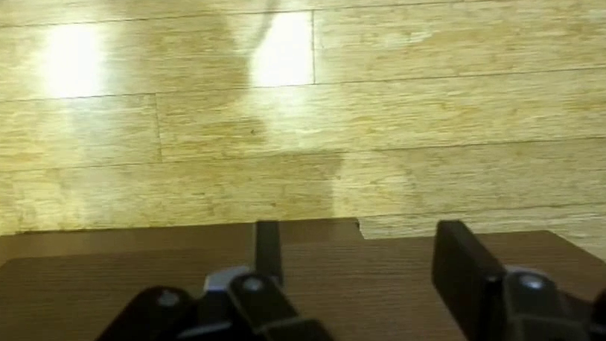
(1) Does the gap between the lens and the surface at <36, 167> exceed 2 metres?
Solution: No.
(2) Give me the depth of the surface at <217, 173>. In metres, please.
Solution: Approximately 1.114 metres.
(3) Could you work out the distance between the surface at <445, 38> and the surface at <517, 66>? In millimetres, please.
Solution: Approximately 162 millimetres.
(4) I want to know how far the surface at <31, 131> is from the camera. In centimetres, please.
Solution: Approximately 105.4 centimetres.
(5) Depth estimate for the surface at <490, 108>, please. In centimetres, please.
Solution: Approximately 116.2 centimetres.
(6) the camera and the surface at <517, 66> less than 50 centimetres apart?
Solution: No.
